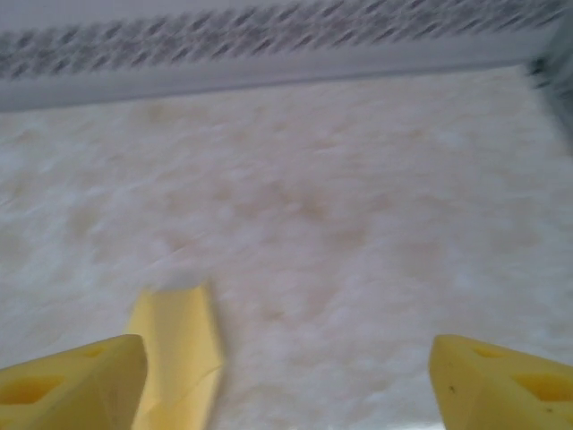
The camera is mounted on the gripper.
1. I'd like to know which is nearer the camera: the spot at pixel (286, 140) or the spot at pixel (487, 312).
spot at pixel (487, 312)
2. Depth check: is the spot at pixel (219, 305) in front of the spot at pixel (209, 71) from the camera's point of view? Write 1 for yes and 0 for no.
1
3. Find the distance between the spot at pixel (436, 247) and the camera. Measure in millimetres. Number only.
389
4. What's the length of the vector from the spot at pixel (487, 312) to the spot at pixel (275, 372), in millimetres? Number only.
220
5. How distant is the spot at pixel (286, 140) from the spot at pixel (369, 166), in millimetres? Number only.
114
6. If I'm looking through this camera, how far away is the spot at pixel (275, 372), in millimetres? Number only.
330
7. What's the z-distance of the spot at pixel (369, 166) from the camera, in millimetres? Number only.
446
